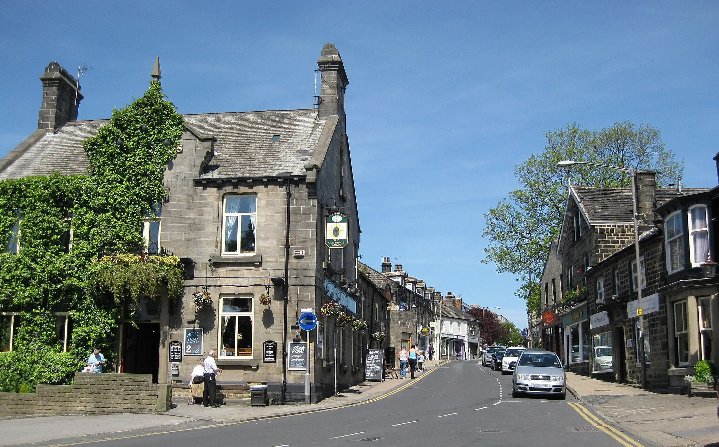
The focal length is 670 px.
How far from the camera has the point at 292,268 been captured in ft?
73.9

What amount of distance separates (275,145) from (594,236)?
58.5 feet

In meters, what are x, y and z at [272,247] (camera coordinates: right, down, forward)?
(-2.94, 0.81, 22.77)

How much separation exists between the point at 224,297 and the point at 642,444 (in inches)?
558

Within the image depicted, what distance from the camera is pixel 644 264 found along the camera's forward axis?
86.8 feet

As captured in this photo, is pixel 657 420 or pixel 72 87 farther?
pixel 72 87

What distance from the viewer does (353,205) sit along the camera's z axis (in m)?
31.9

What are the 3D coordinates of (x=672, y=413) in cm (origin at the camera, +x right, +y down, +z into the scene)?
(786, 479, 1692)

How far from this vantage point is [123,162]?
24.0 metres

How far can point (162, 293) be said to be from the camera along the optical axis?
75.2 ft

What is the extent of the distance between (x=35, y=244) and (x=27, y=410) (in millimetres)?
6621

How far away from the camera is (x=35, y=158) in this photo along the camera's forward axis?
2722cm

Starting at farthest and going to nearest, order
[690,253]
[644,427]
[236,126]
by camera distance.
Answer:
[236,126], [690,253], [644,427]

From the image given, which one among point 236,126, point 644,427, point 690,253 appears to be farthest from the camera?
point 236,126

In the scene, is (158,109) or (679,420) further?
(158,109)

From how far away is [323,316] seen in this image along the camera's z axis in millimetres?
23359

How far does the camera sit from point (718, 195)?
69.0 ft

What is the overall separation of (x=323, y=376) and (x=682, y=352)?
40.4 feet

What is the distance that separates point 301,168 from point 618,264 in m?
15.4

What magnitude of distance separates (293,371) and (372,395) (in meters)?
4.55

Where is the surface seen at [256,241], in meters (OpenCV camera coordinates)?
(-3.49, 0.63, 22.86)

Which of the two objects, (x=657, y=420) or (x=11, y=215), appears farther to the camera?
(x=11, y=215)

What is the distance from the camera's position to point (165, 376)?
2245 centimetres
